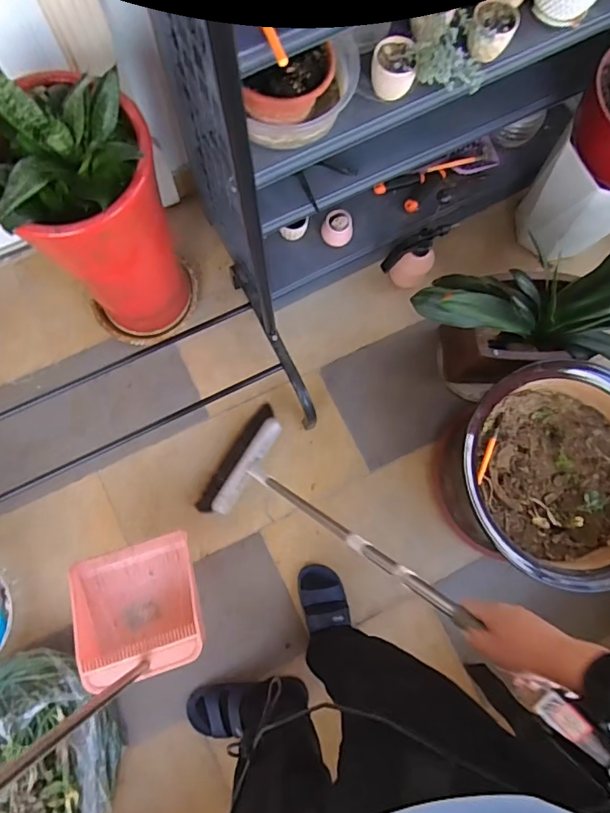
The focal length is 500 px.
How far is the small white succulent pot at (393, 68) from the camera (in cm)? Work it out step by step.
Edges: (392, 35), (392, 101)
True size: about 10.7 cm
Apparent size = 101 - 35 = 66 px
Distance from the camera = focal length * true size / apparent size = 500 * 10.7 / 66 = 81.1 cm
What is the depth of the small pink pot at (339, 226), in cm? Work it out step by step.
Edges: (336, 209), (336, 248)
True size: about 9.1 cm
Apparent size = 248 - 209 = 39 px
Distance from the camera = focal length * true size / apparent size = 500 * 9.1 / 39 = 116.7 cm
